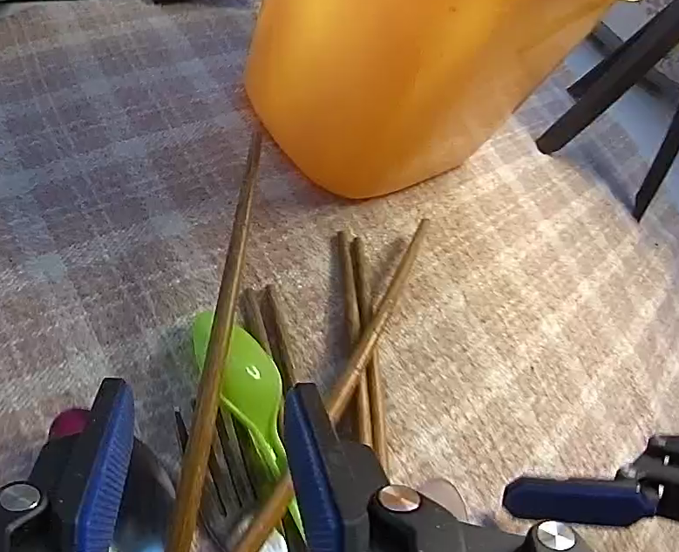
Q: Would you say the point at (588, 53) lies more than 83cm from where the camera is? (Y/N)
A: N.
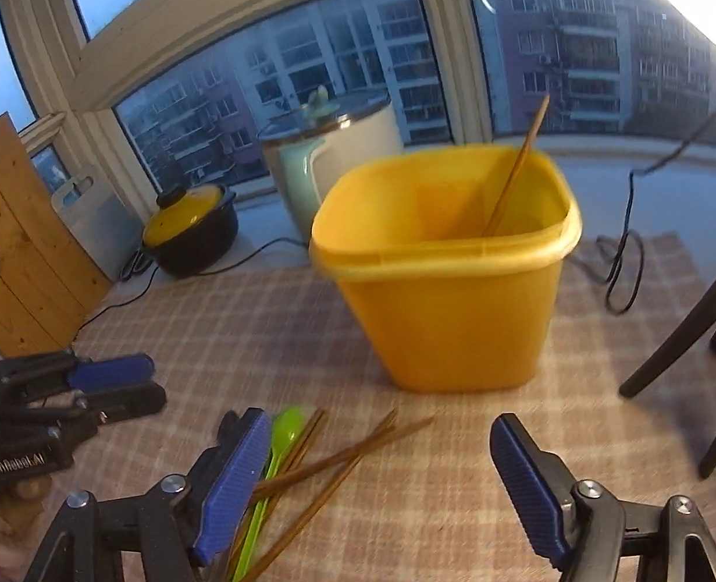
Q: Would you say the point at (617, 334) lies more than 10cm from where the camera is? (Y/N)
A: Y.
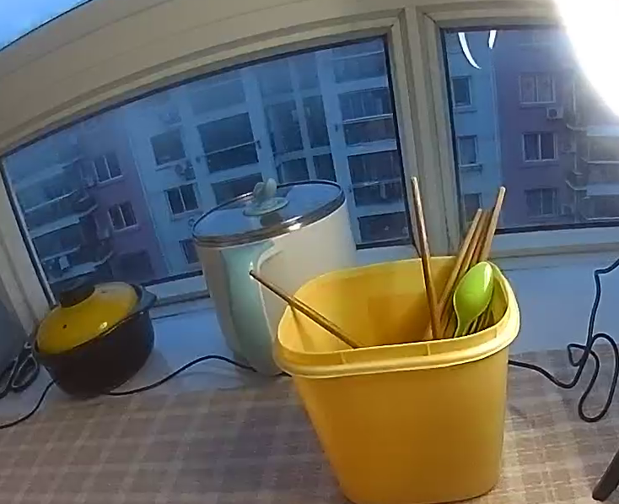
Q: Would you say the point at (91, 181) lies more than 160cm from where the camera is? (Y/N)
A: N.
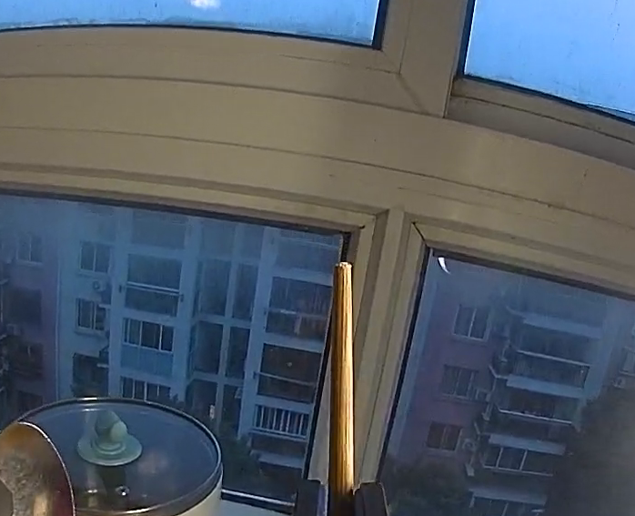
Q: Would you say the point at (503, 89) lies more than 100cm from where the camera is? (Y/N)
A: N.
